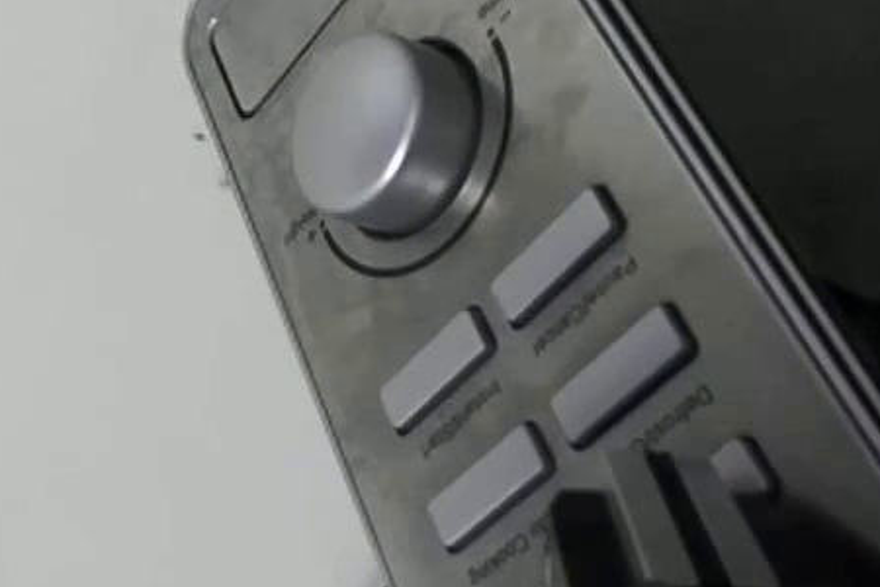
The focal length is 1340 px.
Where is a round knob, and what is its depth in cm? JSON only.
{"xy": [384, 137], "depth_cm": 20.7}
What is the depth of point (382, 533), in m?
0.213
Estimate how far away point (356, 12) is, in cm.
23.3
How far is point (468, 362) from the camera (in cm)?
20.1
